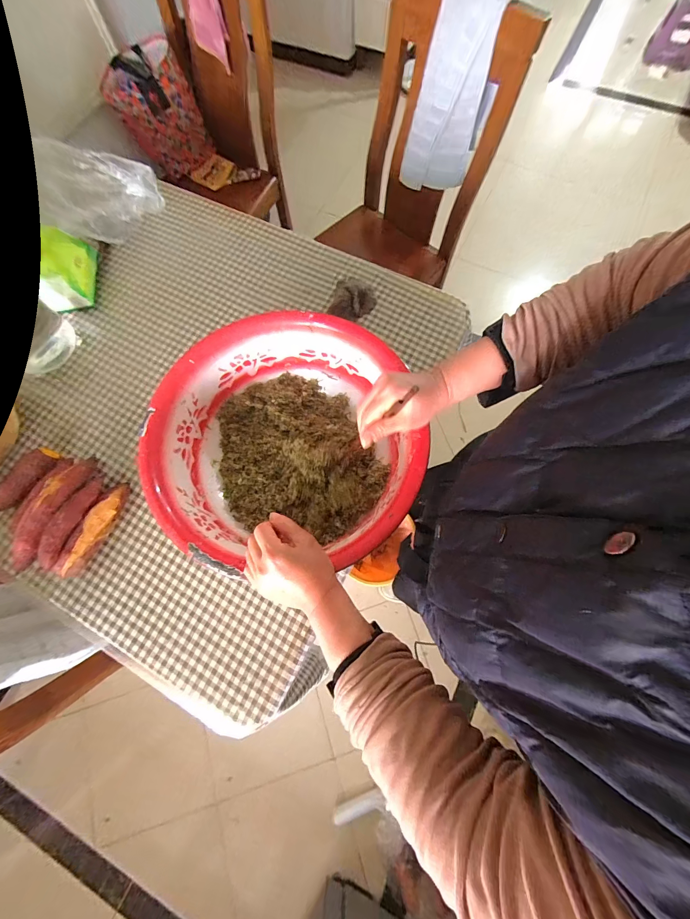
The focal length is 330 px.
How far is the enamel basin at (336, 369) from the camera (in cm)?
50.2
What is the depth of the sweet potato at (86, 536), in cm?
52.1
